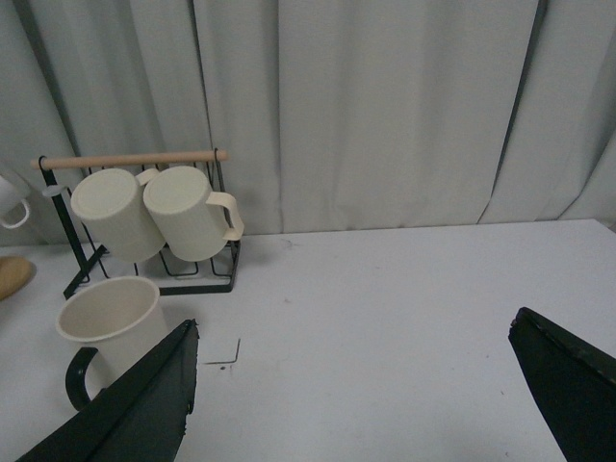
Which direction and how far sideways to align the fingertips with the cup at [183, 204]?
(A) right 14.7 centimeters
(B) left 14.7 centimeters
B
Guess how far the cup at [183, 204] is from the lens.
(A) 65.6 centimeters
(B) 42.3 centimeters
B
